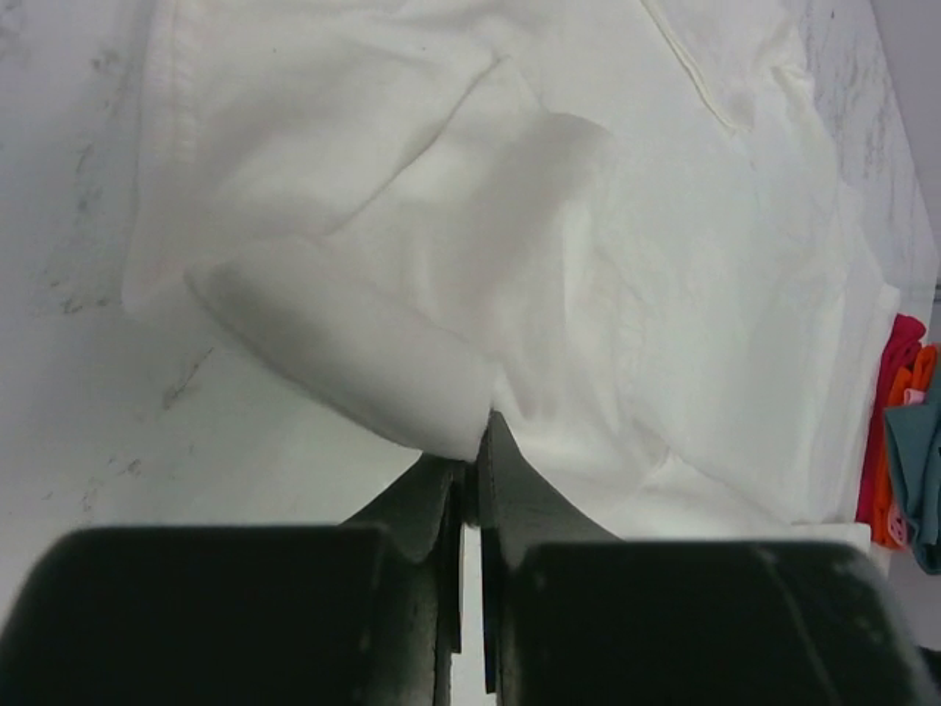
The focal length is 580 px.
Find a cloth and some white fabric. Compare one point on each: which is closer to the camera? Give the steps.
Cloth: at (903, 346), depth ≈ 59.7 cm
White fabric: at (452, 209), depth ≈ 20.7 cm
Comparison: 20.7 < 59.7
Answer: white fabric
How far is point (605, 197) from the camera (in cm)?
26.3
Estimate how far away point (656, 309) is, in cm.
30.6
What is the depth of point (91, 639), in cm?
3.0
